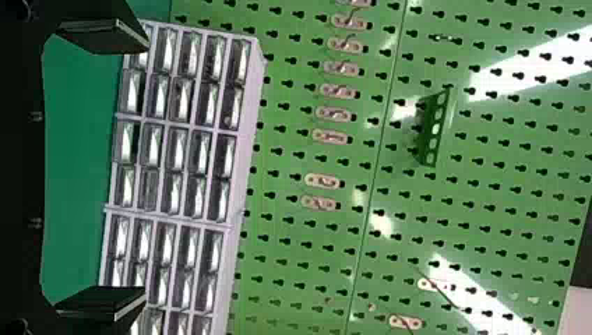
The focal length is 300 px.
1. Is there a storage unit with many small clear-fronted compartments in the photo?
Yes, on the left
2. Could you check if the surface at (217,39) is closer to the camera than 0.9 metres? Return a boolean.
true
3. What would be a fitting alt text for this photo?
A gripper's view of a green pegboard with hooks and a pale cabinet of small clear drawers.
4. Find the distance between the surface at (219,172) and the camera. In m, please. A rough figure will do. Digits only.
0.60
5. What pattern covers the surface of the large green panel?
Rows of dark keyhole-shaped holes
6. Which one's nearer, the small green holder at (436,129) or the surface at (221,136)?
surface at (221,136)
